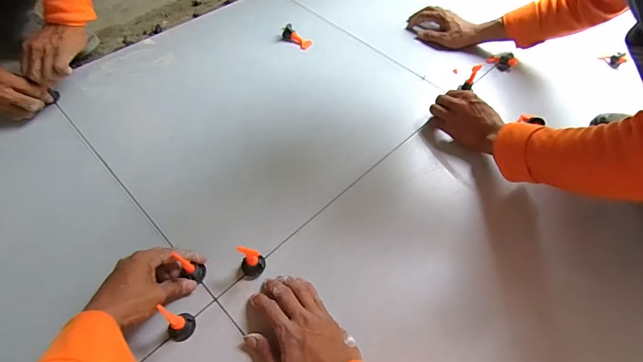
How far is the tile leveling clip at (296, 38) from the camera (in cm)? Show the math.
Edges: (283, 28), (307, 49)
Physical size ≈ 7.4 cm
Size in pixels = √((307 − 283)² + (49 − 28)²) = 32 px
Focal length ≈ 360 px
Depth = focal length × physical size ÷ size in pixels = 360 × 7.4 ÷ 32 = 83.2 cm
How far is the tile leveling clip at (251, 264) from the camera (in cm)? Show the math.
Edges: (249, 247), (249, 280)
Physical size ≈ 4.4 cm
Size in pixels = 280 − 247 = 33 px
Depth = focal length × physical size ÷ size in pixels = 360 × 4.4 ÷ 33 = 48.0 cm
